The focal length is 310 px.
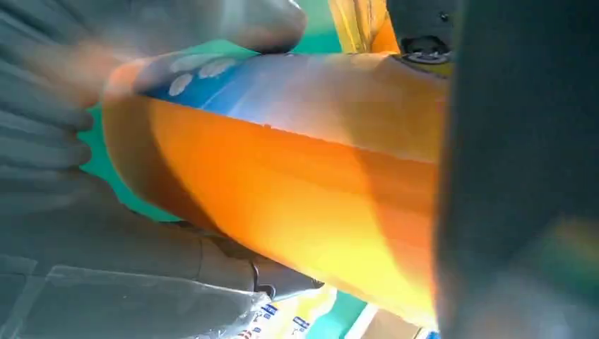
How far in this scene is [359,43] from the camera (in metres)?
0.324

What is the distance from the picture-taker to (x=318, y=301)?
353 mm
